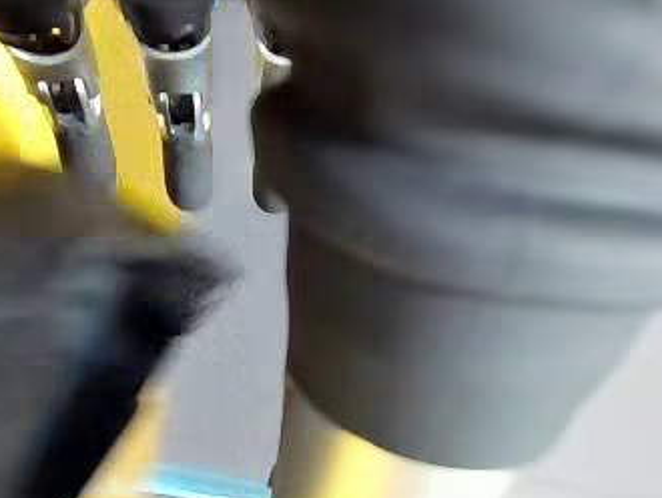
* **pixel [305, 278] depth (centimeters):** 6.7
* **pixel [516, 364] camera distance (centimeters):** 6.4
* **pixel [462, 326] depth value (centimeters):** 6.2
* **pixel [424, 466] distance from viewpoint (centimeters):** 6.9
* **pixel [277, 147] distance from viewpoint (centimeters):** 6.3
